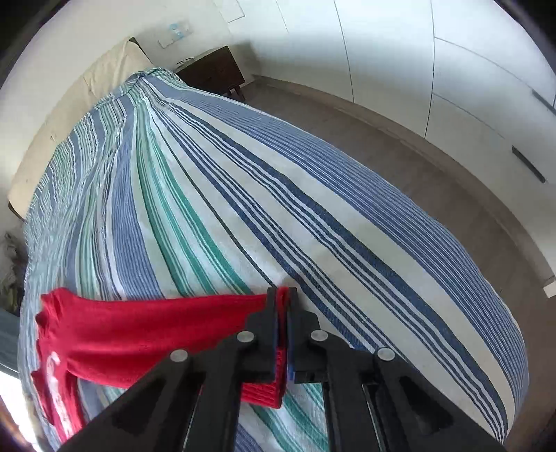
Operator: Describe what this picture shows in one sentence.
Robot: A dark gripper reaches over a bed with a striped cover, where a red garment is lying, beside a wooden-looking floor and white cabinets.
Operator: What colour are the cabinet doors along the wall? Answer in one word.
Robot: White
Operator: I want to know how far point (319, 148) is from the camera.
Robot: 176 mm
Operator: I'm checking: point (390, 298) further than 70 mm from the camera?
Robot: yes
